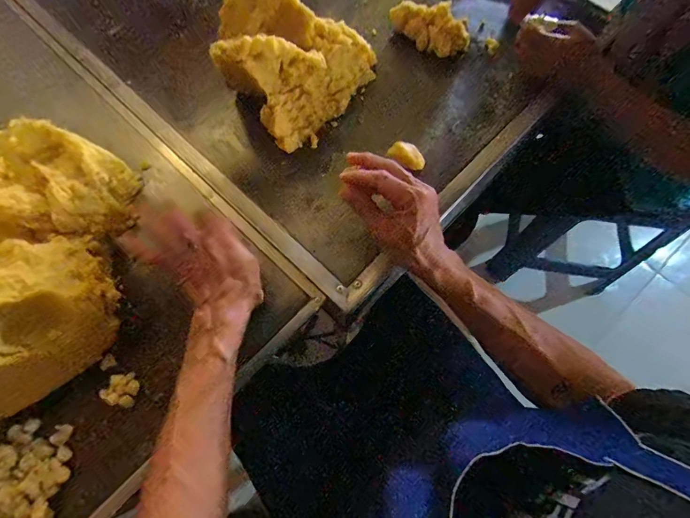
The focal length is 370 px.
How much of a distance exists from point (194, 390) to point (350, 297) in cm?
18.9

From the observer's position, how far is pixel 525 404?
0.395 metres

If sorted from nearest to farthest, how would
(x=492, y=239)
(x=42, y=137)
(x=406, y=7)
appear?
(x=42, y=137) → (x=406, y=7) → (x=492, y=239)

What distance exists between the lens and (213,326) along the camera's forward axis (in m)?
0.378

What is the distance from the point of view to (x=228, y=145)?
506 mm

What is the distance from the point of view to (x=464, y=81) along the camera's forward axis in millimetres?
548

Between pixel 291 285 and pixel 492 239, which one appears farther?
pixel 492 239

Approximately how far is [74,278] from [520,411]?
0.490 metres

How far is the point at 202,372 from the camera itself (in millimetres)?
362

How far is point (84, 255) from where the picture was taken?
420 millimetres

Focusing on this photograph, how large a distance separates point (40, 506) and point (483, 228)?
3.612 ft

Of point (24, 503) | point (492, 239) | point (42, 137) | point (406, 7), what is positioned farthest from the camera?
point (492, 239)

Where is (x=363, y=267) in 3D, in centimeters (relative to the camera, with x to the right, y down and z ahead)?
(2.2, 1.0, 44.8)

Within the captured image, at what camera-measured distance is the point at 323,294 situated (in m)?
0.442

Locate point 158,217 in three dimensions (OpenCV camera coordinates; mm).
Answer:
(-239, -53, 478)

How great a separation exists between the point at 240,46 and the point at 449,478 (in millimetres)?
514

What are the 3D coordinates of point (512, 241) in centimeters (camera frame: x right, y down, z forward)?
(50.0, -5.2, 111.3)

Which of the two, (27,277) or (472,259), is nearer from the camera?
(27,277)

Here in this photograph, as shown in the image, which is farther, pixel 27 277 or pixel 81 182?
pixel 81 182

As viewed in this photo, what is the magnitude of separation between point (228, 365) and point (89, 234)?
242 millimetres

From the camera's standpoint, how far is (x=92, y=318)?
15.65 inches

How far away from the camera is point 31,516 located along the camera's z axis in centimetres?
36.5

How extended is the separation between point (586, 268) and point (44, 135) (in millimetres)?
1227
